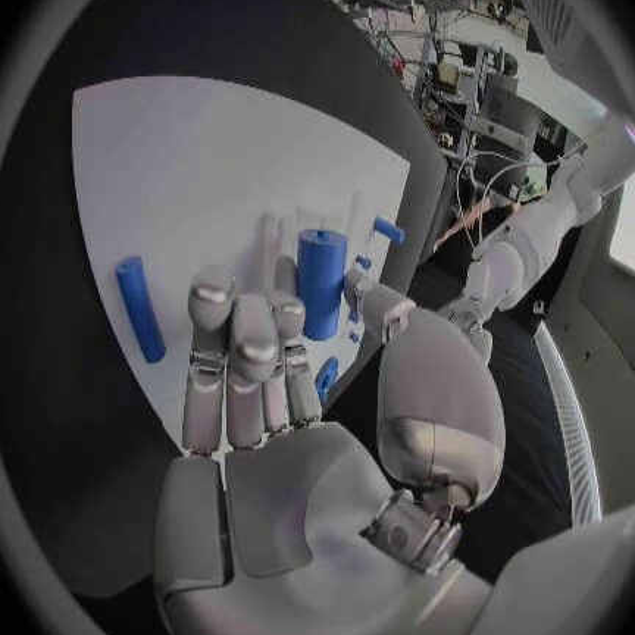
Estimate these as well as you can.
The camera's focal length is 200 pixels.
<question>For the surface at (x=331, y=128) and the surface at (x=260, y=118), which is farther from the camera? Tell me briefly.</question>
<answer>the surface at (x=331, y=128)</answer>
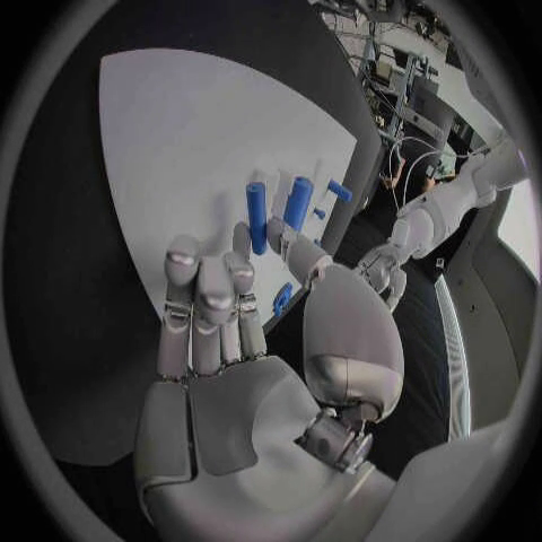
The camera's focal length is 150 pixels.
<question>For the surface at (x=137, y=305) and the small blue peg at (x=282, y=298), which is farther from the camera? Tell me briefly.</question>
<answer>the small blue peg at (x=282, y=298)</answer>
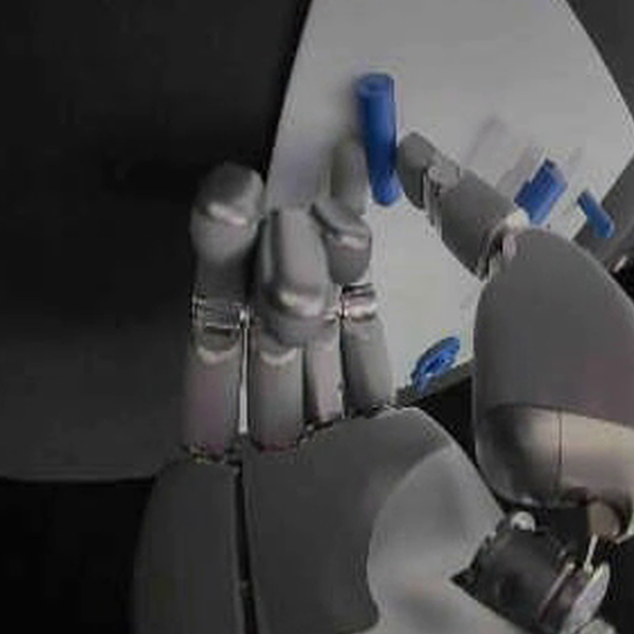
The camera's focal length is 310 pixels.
<question>For the surface at (x=170, y=377) and the peg at (x=379, y=127), which is farther from the camera? Tell me briefly.</question>
<answer>the surface at (x=170, y=377)</answer>
